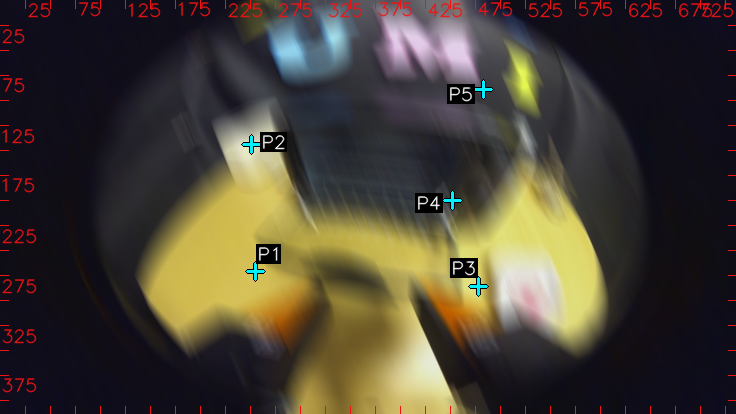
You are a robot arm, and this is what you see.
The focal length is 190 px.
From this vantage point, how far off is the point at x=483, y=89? approx. 0.451 m
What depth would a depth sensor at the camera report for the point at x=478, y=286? approx. 0.225 m
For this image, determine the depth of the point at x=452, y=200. approx. 0.261 m
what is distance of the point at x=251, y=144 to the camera approx. 0.374 m
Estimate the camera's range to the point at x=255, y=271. approx. 0.244 m
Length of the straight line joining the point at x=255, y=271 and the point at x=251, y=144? approx. 0.356 m
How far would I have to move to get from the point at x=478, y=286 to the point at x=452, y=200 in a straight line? approx. 0.152 m
